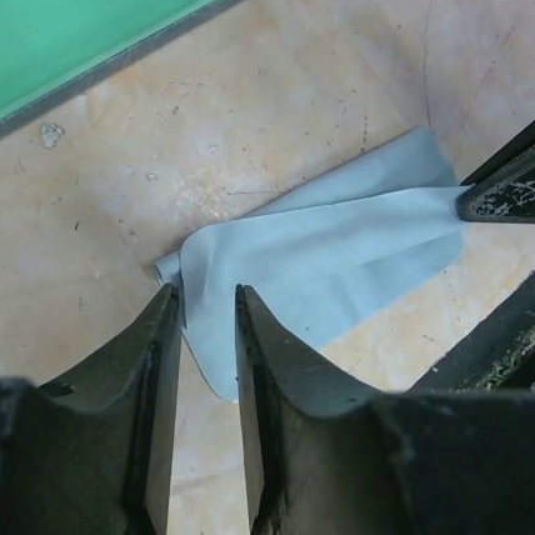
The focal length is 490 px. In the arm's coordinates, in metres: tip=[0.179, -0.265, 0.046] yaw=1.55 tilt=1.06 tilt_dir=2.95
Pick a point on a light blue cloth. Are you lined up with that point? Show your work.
Light blue cloth: pixel (324, 254)
Where the gripper would land if lowered vertically: (181, 301)
Gap right in the picture ≈ 0.057 m
Gap up in the picture ≈ 0.019 m
Picture right, in the arm's axes = (cos(yaw), sin(yaw)) = (cos(1.55), sin(1.55)) = (0.021, 1.000)
Picture up, in the arm's axes = (-sin(yaw), cos(yaw)) = (-1.000, 0.021)
Move = gap right × picture right + gap up × picture up = 0.057 × (0.021, 1.000) + 0.019 × (-1.000, 0.021) = (-0.018, 0.057) m
Goal = tip + move = (0.179, -0.265) + (-0.018, 0.057) = (0.161, -0.208) m
Length of the move = √((-0.018)² + 0.057²) = 0.060 m
Lined up (within 0.02 m)? 0.060 ≥ 0.02, so no
